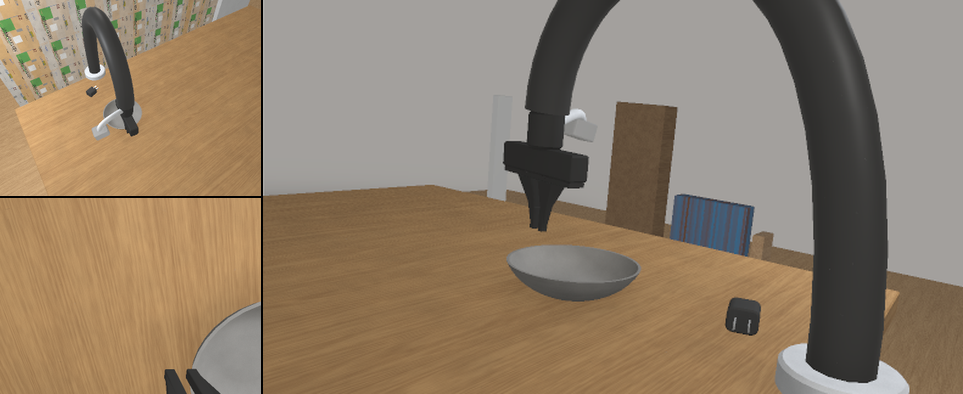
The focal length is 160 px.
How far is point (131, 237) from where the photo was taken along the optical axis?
0.14m

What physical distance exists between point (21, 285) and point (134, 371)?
14.2cm

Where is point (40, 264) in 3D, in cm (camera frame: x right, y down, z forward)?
(-8.3, -2.9, 13.9)

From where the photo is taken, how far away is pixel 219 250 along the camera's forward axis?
0.15 metres

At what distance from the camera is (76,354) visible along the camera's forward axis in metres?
0.16

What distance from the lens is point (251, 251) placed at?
15.0 cm

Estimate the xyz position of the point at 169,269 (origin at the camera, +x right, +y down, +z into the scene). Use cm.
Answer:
(3.4, -2.5, 14.9)

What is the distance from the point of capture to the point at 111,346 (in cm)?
16.4

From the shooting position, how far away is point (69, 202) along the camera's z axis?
0.424 feet

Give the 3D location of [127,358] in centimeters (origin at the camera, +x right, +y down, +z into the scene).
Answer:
(-0.5, 6.5, 16.8)

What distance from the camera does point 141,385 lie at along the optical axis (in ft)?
0.58

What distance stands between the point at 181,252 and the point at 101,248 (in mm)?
71

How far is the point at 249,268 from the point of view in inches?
6.06

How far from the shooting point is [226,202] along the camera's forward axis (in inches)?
5.47
